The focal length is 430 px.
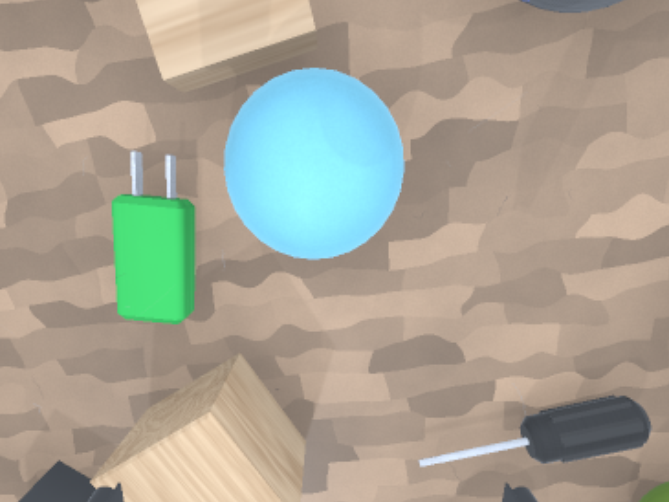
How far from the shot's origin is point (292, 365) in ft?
0.60

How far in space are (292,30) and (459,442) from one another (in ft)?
0.58

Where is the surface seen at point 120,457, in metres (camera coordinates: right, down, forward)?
(-0.078, 0.075, 0.140)

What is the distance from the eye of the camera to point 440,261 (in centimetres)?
17.7

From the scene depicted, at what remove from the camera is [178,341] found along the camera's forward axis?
0.18 m

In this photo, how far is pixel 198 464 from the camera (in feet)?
0.43

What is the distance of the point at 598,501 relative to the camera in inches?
7.69

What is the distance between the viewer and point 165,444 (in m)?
0.13

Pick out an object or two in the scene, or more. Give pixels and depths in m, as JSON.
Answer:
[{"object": "ball", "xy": [314, 163], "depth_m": 0.115}, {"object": "screwdriver", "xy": [572, 433], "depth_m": 0.168}, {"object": "plug", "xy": [154, 250], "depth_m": 0.155}, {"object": "cube", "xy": [209, 469], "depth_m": 0.132}]

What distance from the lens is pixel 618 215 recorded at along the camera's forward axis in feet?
0.58

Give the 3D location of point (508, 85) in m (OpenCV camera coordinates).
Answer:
(0.062, -0.056, 0.169)

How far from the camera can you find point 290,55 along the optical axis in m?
0.16
